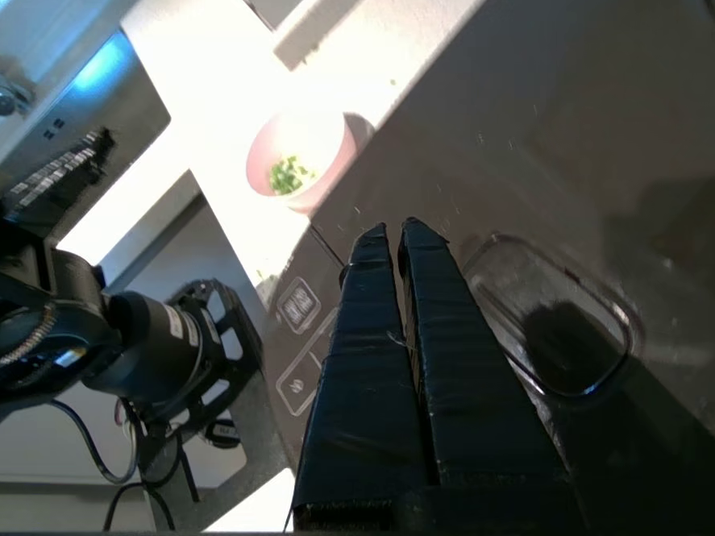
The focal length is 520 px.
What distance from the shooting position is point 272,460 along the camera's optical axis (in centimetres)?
42.9

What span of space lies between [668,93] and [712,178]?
31 millimetres

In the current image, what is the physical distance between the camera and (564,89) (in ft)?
0.578

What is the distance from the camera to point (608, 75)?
6.61 inches

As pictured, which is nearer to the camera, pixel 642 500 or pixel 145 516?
pixel 642 500

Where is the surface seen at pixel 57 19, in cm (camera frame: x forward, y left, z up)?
(99.6, 57.6, 47.8)

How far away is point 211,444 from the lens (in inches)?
18.33

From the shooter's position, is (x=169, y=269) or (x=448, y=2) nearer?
(x=448, y=2)

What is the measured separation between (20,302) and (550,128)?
1.071 feet

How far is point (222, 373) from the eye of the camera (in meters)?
0.478

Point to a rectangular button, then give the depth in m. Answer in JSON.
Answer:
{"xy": [300, 305], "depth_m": 0.227}

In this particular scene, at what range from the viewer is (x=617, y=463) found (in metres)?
0.137

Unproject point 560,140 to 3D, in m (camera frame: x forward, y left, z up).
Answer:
(0.172, -0.068, 0.042)

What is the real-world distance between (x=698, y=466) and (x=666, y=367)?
25 mm

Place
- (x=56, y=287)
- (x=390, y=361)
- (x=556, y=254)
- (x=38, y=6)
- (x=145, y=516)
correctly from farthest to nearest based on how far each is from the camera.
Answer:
1. (x=38, y=6)
2. (x=145, y=516)
3. (x=56, y=287)
4. (x=556, y=254)
5. (x=390, y=361)

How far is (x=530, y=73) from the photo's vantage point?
18.6 centimetres

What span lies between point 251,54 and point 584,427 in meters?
0.635

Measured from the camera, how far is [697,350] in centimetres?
13.3
